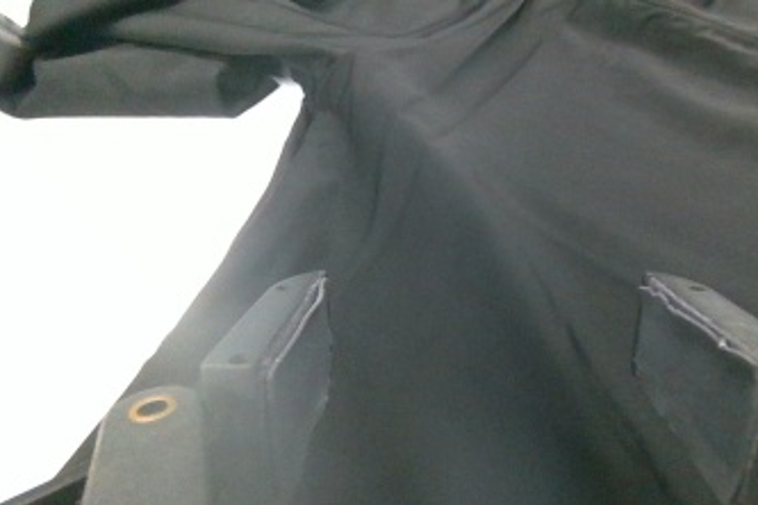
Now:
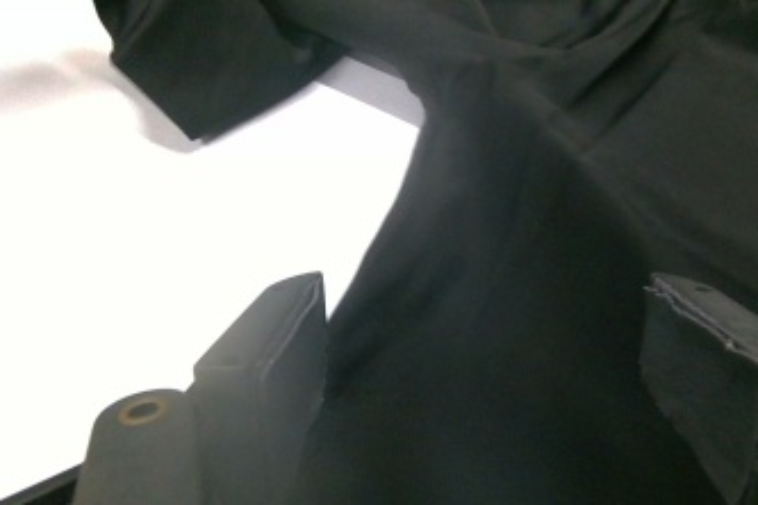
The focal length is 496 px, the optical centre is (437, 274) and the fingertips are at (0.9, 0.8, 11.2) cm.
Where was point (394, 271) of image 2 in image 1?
[260, 257]
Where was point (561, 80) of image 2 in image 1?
[422, 67]
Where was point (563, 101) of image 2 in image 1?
[424, 87]
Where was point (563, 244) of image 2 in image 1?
[420, 226]
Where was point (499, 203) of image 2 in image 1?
[361, 189]
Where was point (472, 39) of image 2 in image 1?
[333, 32]
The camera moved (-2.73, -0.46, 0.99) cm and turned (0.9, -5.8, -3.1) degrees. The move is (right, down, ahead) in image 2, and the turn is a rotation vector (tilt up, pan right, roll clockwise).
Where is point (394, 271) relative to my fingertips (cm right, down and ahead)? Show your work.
In image 1: (260, 257)
Lens distortion: small
With the camera's turn undone = (260, 257) rotated by (-0.9, 5.8, 3.1) degrees = (316, 257)
Parallax in x = 316 − 394 = -78 px
Pixels from centre = 316 − 437 = -121 px
Depth = (focal length × move right − pixels from centre × move ahead) / parallax = (496 × (-2.73) − (-121) × 0.99) / (-78) = (-1354.08 − (-119.79)) / (-78) = -1234.29 / (-78) = 15.8 cm
Right of the camera = (x − centre x) × depth / focal length = (394 − 437) × 15.8 / 496 = -1.4 cm
Down from the camera = (y − centre y) × depth / focal length = (271 − 274) × 15.8 / 496 = -0.1 cm
Offset = (right, down, depth) − fingertips = (-1.4, -0.1, 15.8) − (0.9, 0.8, 11.2) = (-2.3, -0.9, 4.6) cm
Between the fingers? no
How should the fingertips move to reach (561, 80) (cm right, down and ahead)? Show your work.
In image 1: (422, 67)
Lens distortion: small
With the camera's turn undone = (422, 67) rotated by (-0.9, 5.8, 3.1) degrees = (483, 76)
Parallax in x = 483 − 561 = -78 px
Pixels from centre = 483 − 437 = 46 px
Depth = (focal length × move right − pixels from centre × move ahead) / parallax = (496 × (-2.73) − 46 × 0.99) / (-78) = (-1354.08 − 45.54) / (-78) = -1399.62 / (-78) = 17.9 cm
Right of the camera = (x − centre x) × depth / focal length = (561 − 437) × 17.9 / 496 = 4.5 cm
Down from the camera = (y − centre y) × depth / focal length = (80 − 274) × 17.9 / 496 = -7.0 cm
Offset = (right, down, depth) − fingertips = (4.5, -7.0, 17.9) − (0.9, 0.8, 11.2) = (3.6, -7.8, 6.7) cm
Between the fingers? no
